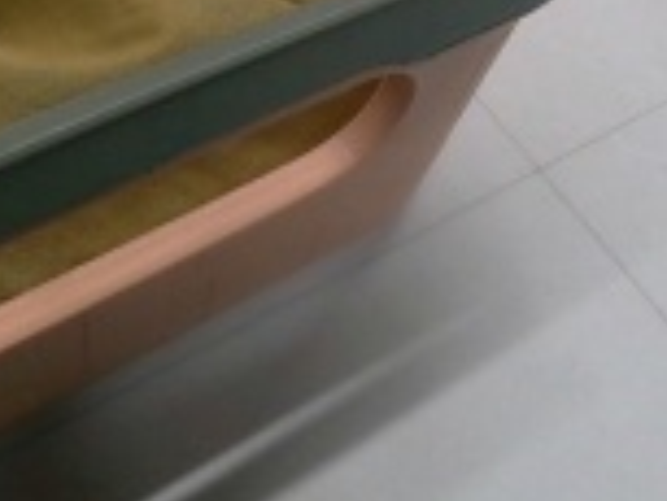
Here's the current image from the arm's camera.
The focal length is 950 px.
is the surface at <207, 54> more distant from the lens than the surface at <272, 241>
Answer:
Nope
distance from camera to the surface at <542, 206>?
Answer:
8.4 in
Work out how far the surface at <516, 411> is from the camera's viewpoint.
Answer:
7.4 in
What's the depth to the surface at <538, 176>?
Answer:
8.6 in
Work out whether the surface at <289, 280> or the surface at <124, 80> is the more distant one.
Answer:
The surface at <289, 280>
What is the true 3D distance from the surface at <207, 54> to the surface at <124, 80>?
Answer:
0.4 in
For the log: distance between the surface at <538, 176> and the surface at <542, 206>?
Answer:
0.3 in
